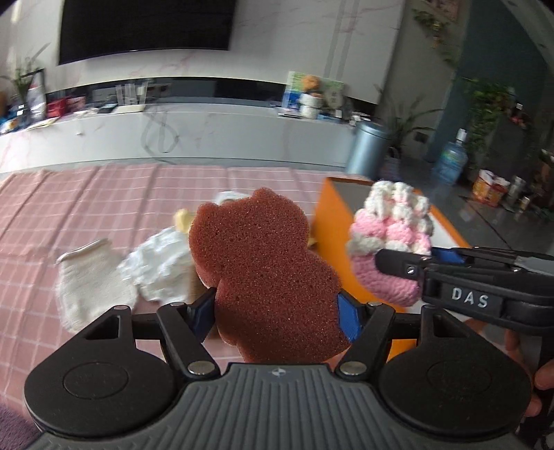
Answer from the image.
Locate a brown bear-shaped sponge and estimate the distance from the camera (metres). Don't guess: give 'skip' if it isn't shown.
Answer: 262,273, 0.13m
